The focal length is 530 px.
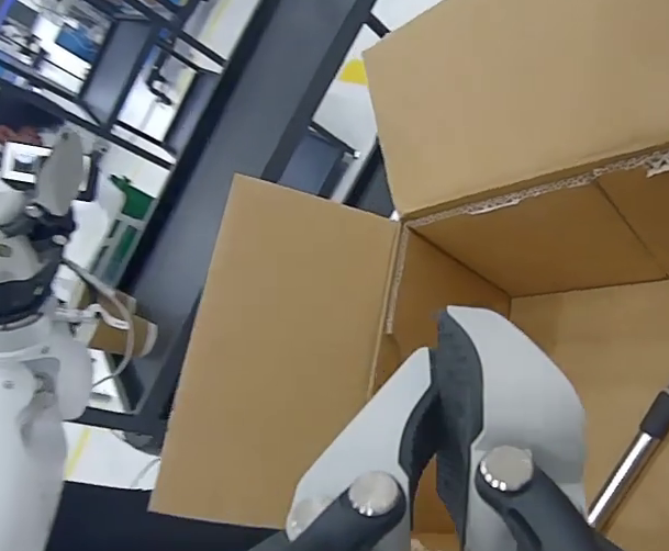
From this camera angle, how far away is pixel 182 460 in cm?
36.7

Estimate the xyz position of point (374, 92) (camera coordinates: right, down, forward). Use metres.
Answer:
(0.027, -0.133, 0.416)

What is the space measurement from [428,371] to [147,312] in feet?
2.79

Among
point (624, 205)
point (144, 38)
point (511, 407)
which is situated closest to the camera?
point (511, 407)

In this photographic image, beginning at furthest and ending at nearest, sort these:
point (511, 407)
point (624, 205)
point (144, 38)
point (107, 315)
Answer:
point (144, 38) > point (107, 315) > point (624, 205) > point (511, 407)

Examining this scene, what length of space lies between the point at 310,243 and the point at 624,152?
8.69 inches

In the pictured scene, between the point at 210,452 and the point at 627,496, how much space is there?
293 millimetres

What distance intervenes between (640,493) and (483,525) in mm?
336

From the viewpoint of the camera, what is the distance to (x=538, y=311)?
1.521ft

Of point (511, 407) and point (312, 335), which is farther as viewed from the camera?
point (312, 335)

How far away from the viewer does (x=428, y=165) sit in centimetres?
38.3

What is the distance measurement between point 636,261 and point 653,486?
0.540 feet

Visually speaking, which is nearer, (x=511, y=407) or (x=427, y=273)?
(x=511, y=407)

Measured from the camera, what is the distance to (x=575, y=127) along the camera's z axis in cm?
29.6

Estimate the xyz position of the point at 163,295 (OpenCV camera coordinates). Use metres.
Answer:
(-0.257, 0.041, 0.878)

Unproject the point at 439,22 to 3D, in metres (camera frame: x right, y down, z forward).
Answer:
(0.066, -0.165, 0.359)

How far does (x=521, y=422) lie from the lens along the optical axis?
93 millimetres

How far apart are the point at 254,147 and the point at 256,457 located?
0.55 m

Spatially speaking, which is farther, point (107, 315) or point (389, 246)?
point (107, 315)

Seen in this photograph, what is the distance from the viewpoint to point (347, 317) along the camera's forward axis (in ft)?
1.27

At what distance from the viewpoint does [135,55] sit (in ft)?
5.30

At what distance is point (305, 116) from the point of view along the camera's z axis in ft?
2.50

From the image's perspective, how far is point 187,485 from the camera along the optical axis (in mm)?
363
